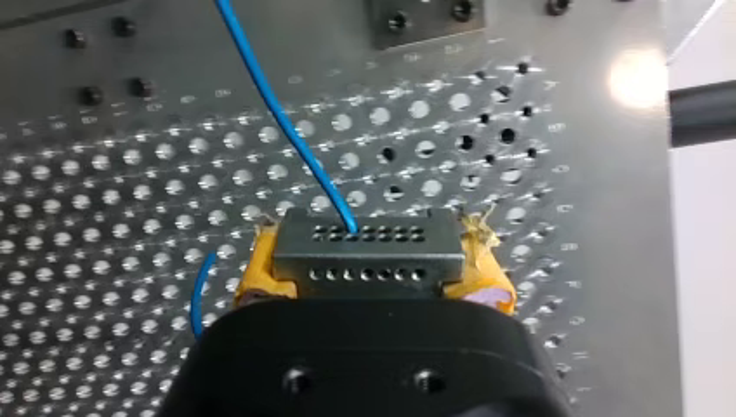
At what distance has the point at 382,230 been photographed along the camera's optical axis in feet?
0.41

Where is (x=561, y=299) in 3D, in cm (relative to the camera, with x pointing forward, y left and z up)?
(29.5, -10.8, -4.3)

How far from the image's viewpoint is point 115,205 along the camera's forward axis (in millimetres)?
303

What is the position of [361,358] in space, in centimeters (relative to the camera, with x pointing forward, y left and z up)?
(7.7, 0.1, -2.0)

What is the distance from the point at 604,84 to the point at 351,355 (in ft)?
0.78

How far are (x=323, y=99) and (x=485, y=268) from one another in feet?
0.58

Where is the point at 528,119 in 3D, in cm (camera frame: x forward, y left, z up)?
(27.2, -8.2, 5.4)

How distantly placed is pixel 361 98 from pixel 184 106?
0.10m

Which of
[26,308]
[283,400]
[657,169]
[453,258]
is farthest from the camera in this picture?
[26,308]

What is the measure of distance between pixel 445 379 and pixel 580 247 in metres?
0.24

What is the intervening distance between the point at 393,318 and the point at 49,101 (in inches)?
11.47

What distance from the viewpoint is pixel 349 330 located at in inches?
3.24

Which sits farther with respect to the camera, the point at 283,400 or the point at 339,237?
the point at 339,237

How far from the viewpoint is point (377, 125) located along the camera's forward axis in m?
0.27

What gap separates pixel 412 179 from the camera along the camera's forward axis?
0.912 ft

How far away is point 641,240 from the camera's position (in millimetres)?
279

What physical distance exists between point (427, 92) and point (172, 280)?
17.9cm

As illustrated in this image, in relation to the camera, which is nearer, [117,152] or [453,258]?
[453,258]

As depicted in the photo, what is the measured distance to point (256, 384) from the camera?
2.85 inches

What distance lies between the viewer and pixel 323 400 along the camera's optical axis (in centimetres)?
7.0

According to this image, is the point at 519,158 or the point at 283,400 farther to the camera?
the point at 519,158

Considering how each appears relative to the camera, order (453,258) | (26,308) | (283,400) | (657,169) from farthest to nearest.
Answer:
1. (26,308)
2. (657,169)
3. (453,258)
4. (283,400)

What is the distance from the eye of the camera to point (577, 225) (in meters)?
0.28
